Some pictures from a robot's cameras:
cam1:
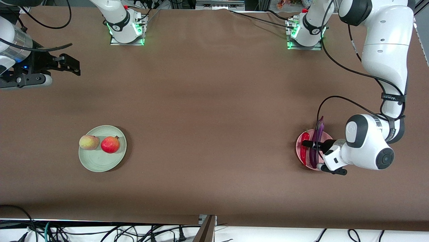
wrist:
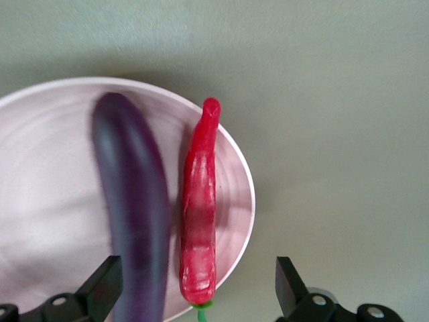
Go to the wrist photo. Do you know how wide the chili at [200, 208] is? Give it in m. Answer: The chili at [200, 208] is approximately 0.023 metres in width.
